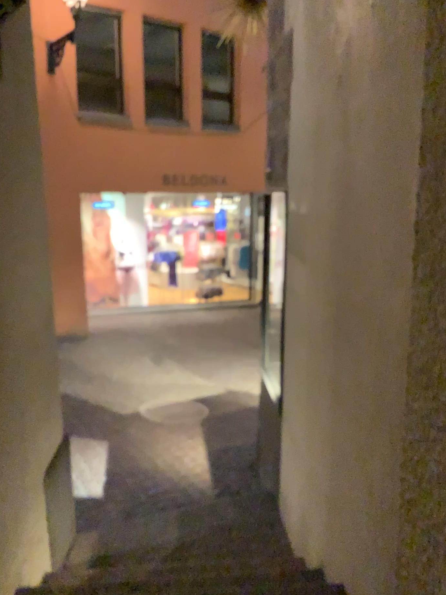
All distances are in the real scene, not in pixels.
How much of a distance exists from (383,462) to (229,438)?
3447mm

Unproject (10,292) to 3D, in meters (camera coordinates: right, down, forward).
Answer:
(-0.84, -0.02, 2.06)

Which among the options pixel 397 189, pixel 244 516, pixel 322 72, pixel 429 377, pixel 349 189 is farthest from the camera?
pixel 244 516

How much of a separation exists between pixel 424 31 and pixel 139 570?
2.52m

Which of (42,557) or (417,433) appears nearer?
(417,433)

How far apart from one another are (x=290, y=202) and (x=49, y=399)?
1.60m

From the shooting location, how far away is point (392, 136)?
1393mm

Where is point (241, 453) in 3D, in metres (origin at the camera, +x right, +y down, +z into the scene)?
(0.16, 1.34, 4.53)

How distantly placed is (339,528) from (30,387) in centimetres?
143

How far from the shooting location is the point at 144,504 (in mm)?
3567

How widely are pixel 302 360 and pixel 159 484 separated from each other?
1843mm

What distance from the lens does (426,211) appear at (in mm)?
1167

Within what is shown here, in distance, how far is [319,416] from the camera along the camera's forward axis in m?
2.39

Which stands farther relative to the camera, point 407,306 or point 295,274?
point 295,274

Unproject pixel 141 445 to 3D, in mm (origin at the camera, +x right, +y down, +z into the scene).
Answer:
(-707, 1293, 4591)

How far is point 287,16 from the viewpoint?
2920mm

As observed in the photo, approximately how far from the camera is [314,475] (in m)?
2.49

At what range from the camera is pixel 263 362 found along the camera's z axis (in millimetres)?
4130

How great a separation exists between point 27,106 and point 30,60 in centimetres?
24

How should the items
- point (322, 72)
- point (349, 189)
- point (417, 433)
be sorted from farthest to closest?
1. point (322, 72)
2. point (349, 189)
3. point (417, 433)

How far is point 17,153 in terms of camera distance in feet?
7.15

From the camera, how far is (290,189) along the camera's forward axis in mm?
2739

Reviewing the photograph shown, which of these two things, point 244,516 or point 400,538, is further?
point 244,516
